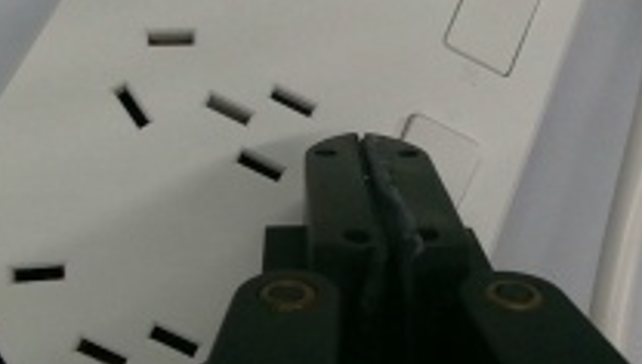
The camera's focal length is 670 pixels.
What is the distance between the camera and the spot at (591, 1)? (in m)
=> 0.161 m
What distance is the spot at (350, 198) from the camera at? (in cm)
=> 8.6 cm
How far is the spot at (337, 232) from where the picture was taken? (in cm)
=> 8.1 cm
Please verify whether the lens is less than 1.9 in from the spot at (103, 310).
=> no
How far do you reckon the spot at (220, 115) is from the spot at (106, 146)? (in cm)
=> 1.9 cm
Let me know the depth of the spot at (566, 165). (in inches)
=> 5.9 in
